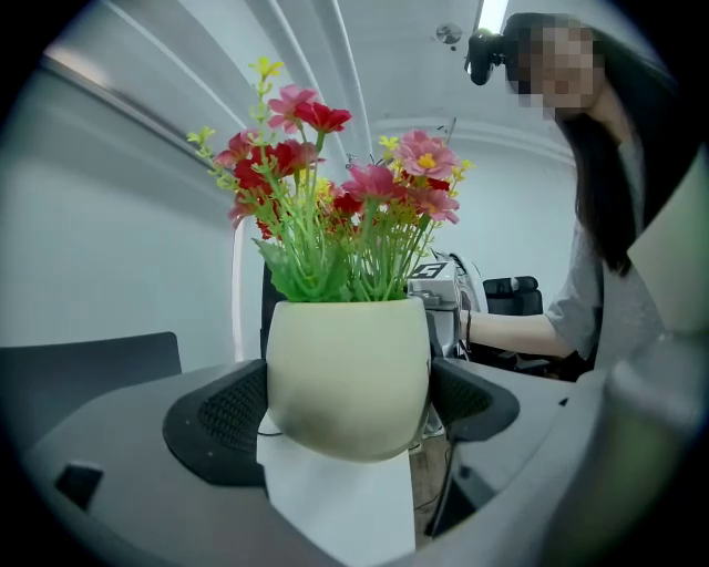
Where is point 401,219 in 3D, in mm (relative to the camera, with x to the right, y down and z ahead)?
(26, -35, 88)

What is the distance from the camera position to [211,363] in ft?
1.948

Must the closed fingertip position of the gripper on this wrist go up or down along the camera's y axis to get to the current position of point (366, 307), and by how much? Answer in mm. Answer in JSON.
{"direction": "up", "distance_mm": 42}

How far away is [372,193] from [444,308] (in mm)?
163

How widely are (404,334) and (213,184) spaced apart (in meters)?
1.032

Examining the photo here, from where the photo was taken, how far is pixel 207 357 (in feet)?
1.923

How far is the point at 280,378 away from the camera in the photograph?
0.255ft

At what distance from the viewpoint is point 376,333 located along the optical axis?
0.235 ft

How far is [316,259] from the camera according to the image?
8.7 centimetres

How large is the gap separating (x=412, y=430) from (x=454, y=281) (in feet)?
0.542

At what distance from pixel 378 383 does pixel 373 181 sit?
10.0 centimetres

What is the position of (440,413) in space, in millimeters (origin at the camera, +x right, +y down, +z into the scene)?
(51, 79, 78)

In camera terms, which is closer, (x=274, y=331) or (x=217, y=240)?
(x=274, y=331)

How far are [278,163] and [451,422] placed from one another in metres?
0.171

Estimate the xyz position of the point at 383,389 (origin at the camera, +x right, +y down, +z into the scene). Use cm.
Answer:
(1.3, 5.0, 6.9)

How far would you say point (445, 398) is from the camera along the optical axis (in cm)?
7.6

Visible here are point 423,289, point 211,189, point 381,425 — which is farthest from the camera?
point 211,189

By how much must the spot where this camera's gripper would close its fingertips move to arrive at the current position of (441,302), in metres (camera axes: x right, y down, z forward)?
(0.098, -0.028, 0.082)

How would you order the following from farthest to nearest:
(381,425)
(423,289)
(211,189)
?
(211,189) > (423,289) > (381,425)

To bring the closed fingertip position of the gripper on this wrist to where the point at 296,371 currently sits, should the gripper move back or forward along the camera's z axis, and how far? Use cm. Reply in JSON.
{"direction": "back", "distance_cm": 3.7}

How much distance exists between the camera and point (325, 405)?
2.66 inches

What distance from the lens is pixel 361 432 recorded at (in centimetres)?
6.5

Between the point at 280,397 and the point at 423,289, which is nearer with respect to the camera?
the point at 280,397

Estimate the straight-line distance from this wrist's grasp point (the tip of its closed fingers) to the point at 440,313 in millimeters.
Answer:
121

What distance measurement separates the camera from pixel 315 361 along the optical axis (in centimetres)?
7.1

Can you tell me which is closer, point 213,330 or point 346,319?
point 346,319
